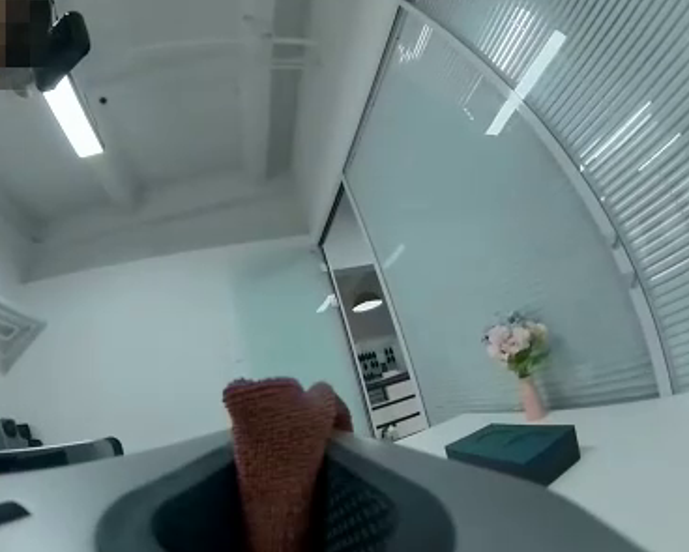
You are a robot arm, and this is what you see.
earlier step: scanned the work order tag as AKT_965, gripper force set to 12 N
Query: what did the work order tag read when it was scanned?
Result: AKT_965
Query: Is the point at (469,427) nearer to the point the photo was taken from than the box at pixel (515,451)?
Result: no
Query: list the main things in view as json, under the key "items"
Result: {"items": ["cloth", "dark teal box", "vase of flowers", "white table", "ceiling light", "glass partition"]}
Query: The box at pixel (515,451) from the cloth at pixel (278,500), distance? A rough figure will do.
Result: It's about 56 cm.
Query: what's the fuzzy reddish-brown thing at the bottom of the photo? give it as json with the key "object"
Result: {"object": "cloth"}
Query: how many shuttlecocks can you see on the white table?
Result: there aren't any shuttlecocks in view.
